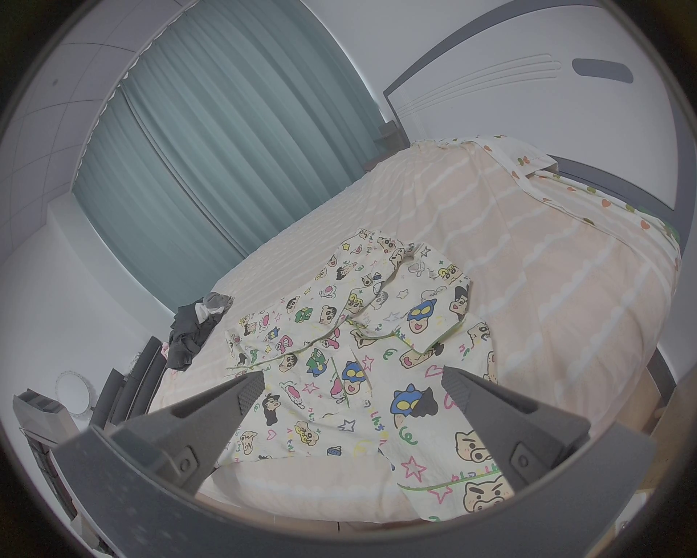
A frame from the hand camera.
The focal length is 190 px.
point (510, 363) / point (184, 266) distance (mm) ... 2565
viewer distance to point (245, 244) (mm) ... 1701
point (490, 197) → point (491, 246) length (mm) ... 123
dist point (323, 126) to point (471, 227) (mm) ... 1537
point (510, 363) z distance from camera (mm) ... 159
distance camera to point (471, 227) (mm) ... 311
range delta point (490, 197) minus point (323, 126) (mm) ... -951
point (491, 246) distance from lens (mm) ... 267
